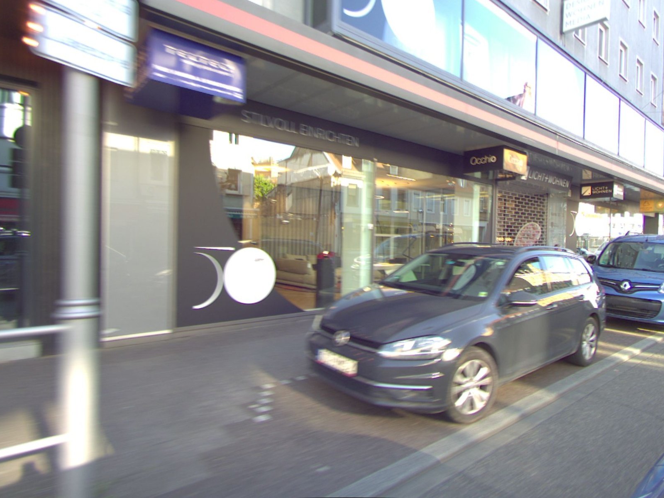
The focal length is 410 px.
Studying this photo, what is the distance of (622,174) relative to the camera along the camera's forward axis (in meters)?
12.3

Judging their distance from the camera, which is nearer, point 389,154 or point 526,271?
point 526,271

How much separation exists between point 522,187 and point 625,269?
546cm

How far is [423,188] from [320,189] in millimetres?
3389

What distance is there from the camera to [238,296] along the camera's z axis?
640 centimetres

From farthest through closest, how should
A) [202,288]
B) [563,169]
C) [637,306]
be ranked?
1. [563,169]
2. [637,306]
3. [202,288]

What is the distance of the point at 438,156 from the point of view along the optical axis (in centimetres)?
933

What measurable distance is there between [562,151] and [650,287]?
12.5 feet

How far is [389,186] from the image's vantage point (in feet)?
43.3

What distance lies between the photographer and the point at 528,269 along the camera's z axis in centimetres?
457

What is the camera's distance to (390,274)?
493cm

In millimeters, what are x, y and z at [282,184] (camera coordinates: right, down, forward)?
(-1536, -1922, 12883)

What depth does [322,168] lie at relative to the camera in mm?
9986

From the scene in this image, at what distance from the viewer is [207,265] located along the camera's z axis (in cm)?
606

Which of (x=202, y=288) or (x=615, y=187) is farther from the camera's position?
(x=615, y=187)

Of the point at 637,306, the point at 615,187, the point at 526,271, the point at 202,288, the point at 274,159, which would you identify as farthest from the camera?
the point at 615,187

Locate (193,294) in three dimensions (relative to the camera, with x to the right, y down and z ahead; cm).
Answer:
(-196, 62, 595)

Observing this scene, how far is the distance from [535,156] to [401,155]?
158 inches

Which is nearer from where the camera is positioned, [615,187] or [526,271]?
[526,271]

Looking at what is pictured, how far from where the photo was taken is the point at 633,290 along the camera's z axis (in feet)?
23.4

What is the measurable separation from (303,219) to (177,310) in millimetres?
7877

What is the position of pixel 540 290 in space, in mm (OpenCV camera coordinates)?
(2363, 459, 4597)

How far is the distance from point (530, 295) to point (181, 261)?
452cm
